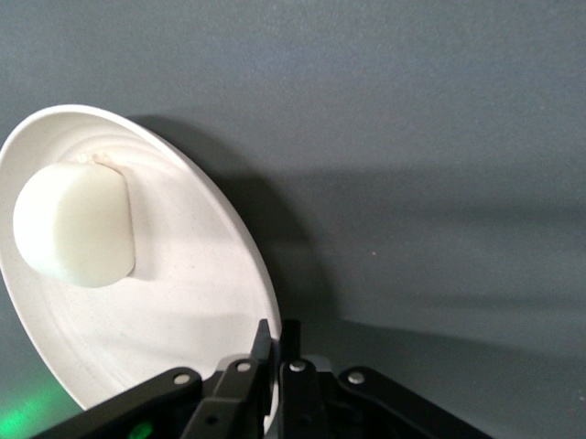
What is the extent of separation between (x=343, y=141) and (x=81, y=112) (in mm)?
116

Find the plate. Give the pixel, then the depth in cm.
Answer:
(196, 283), 17.2 cm

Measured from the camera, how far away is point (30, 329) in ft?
0.698

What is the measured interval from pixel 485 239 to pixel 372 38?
3.06 inches

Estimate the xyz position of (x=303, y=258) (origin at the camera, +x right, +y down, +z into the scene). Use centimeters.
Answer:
(0.4, 1.6, 15.6)

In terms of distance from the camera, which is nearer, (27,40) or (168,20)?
(168,20)

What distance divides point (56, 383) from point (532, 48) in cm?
41.3

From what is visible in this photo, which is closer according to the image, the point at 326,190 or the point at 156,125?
the point at 326,190

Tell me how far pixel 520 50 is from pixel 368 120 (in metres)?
0.047

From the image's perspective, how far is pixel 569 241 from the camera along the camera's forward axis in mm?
111

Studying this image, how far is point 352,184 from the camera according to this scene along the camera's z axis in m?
0.135

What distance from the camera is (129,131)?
0.521 feet

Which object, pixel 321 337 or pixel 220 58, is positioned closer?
pixel 220 58

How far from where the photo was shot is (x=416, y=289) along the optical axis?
0.139m

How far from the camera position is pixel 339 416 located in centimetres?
10.8

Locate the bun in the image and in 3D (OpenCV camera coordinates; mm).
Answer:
(75, 225), at (-94, 2, 150)

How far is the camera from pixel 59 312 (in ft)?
0.701

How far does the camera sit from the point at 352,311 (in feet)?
0.509

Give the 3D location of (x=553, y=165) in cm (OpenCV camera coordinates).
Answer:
(7.8, -1.7, 10.6)
